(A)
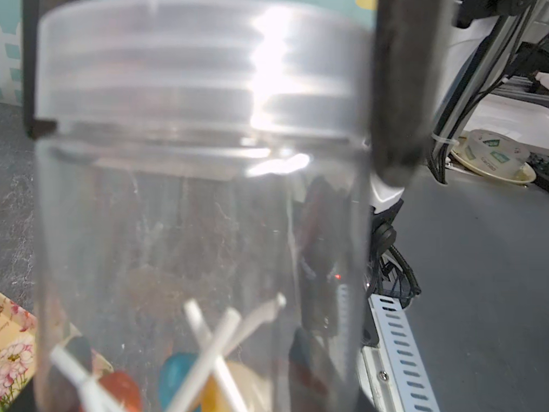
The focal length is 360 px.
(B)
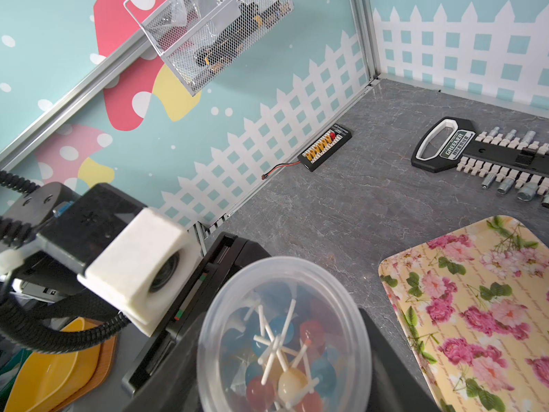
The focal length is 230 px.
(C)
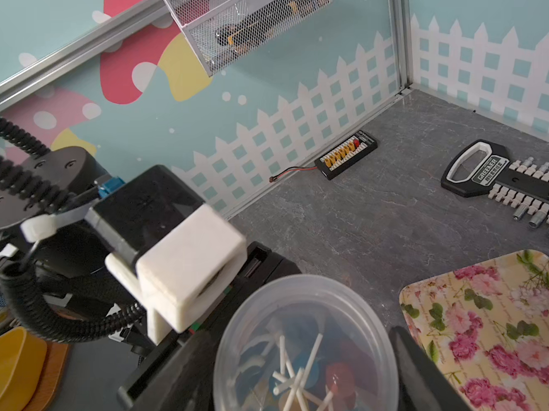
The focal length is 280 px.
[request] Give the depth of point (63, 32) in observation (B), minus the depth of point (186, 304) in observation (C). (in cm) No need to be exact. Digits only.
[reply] 33
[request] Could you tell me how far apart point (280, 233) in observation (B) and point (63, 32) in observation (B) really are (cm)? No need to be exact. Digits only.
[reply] 56
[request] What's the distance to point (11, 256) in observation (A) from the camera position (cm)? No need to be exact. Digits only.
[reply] 42
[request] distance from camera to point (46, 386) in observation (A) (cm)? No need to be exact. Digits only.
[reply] 6
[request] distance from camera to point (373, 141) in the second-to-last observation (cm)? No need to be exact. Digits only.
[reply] 58
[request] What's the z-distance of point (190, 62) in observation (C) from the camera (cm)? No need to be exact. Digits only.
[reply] 58
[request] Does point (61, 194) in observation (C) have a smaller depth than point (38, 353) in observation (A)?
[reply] No
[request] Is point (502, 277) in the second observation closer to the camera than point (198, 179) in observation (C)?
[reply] Yes
